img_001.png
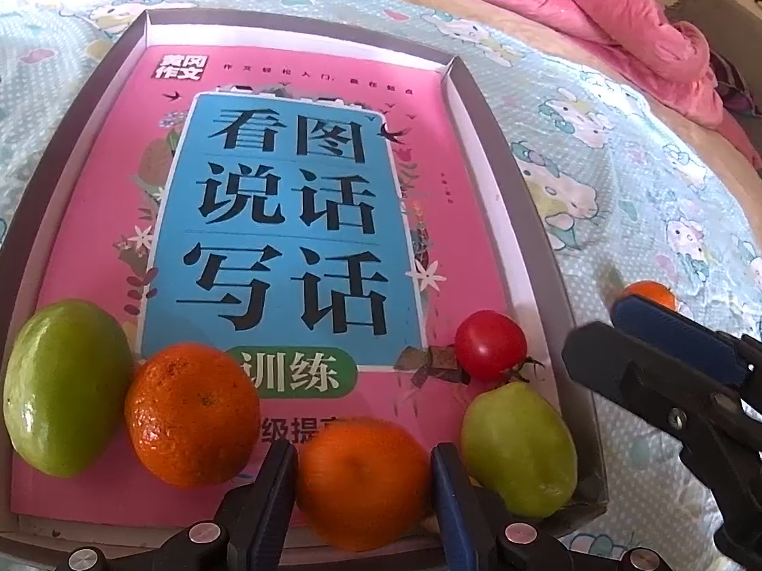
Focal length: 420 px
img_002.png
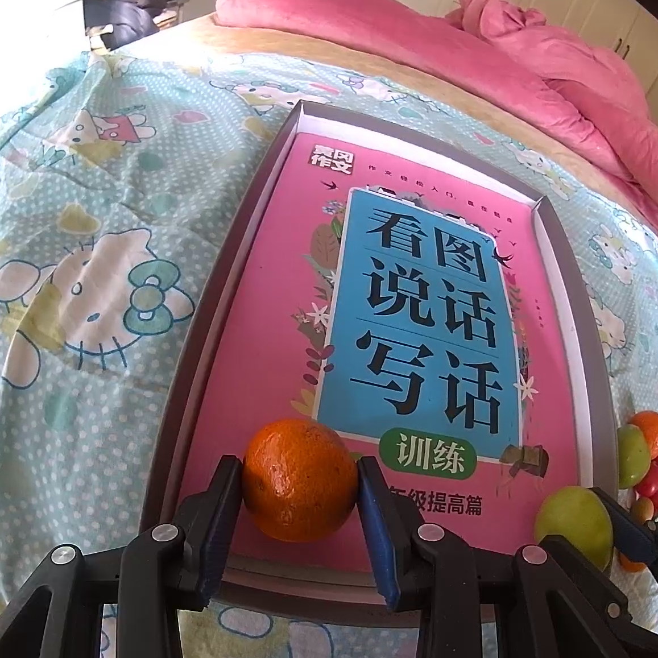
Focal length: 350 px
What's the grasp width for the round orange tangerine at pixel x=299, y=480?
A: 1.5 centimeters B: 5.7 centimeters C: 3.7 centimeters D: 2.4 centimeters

C

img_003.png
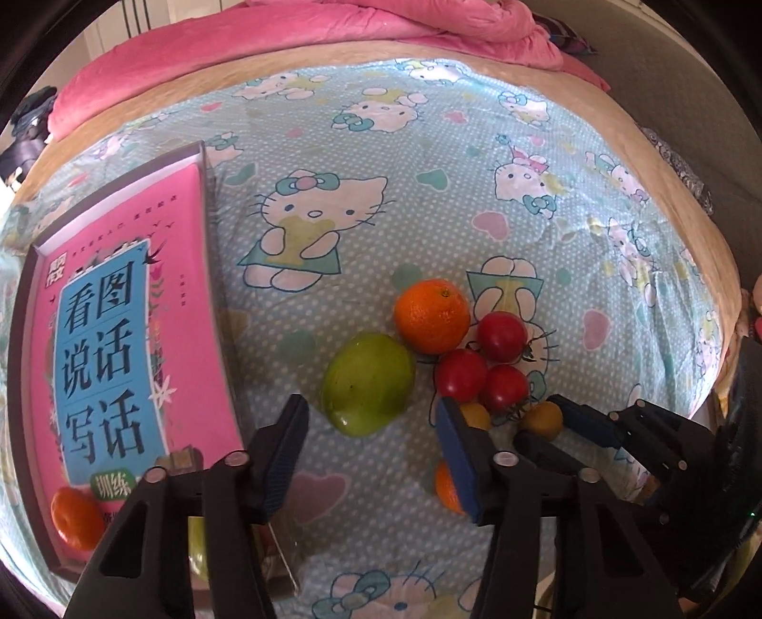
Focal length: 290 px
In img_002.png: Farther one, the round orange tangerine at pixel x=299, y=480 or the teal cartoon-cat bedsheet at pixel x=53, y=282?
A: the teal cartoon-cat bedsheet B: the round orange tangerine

A

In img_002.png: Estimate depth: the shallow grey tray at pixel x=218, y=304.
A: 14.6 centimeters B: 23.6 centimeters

A

